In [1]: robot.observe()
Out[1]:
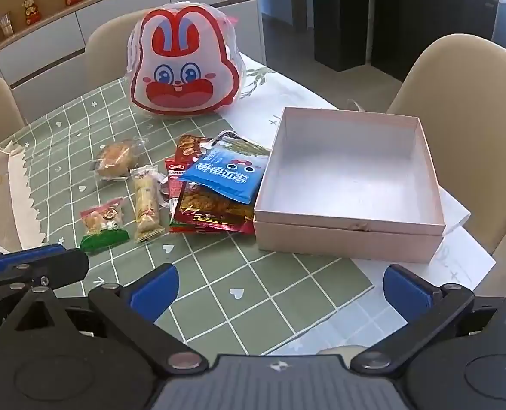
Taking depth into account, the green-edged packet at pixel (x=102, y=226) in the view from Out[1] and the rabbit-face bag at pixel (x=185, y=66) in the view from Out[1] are two hundred ninety-three millimetres apart.
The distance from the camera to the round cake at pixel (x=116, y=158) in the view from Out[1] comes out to four hundred fifty-nine millimetres.
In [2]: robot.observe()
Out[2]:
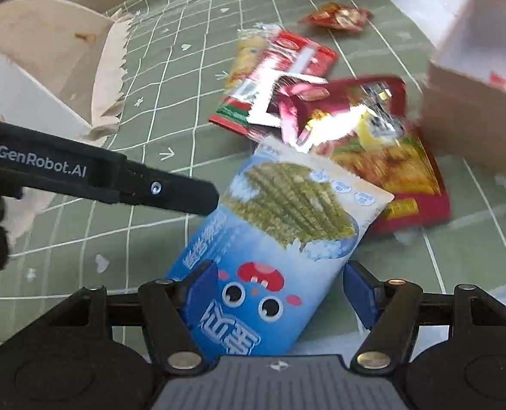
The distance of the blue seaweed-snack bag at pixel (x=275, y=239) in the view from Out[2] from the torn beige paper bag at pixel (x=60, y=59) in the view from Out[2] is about five hundred sixteen millimetres.
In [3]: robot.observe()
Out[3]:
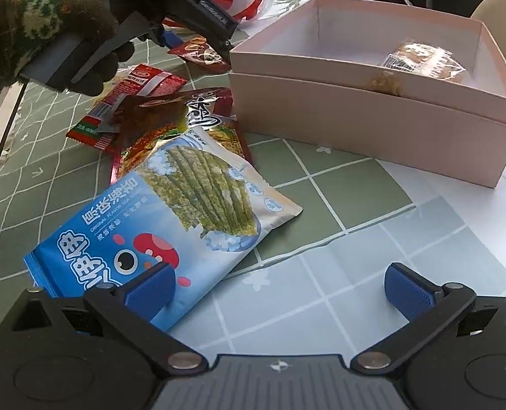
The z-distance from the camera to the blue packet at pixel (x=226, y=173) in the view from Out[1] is three hundred eighty-six millimetres.
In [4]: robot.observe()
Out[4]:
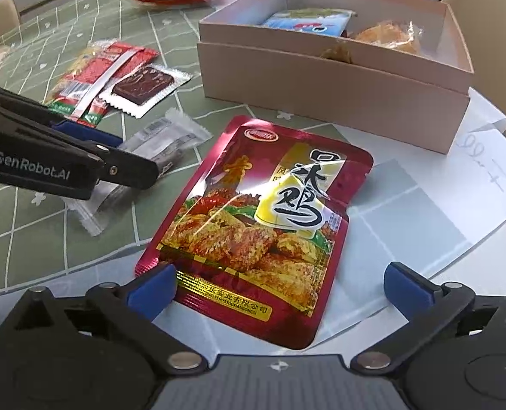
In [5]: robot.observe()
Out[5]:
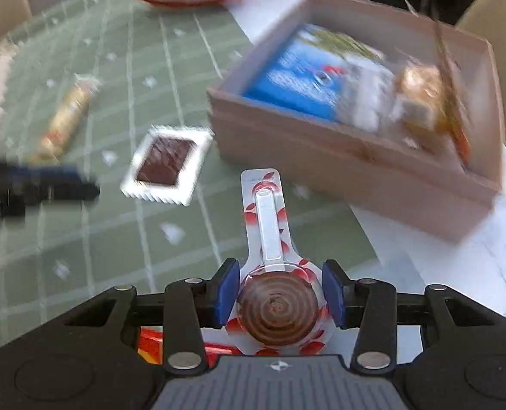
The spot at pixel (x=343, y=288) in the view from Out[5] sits ninety-eight millimetres from the camera.
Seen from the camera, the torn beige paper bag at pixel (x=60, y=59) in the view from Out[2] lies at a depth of four hundred thirty-five millimetres.
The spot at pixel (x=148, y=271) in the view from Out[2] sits two hundred twelve millimetres from the camera.
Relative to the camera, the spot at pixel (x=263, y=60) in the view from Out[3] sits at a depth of one hundred ninety-six millimetres.
